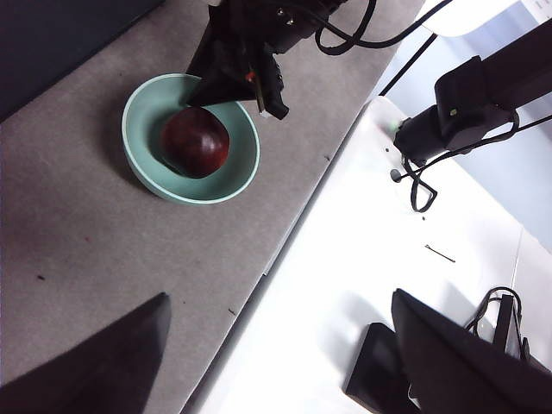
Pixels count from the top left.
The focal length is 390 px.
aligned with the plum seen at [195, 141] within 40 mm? Nope.
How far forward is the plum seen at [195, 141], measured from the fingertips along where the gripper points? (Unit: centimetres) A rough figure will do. 23
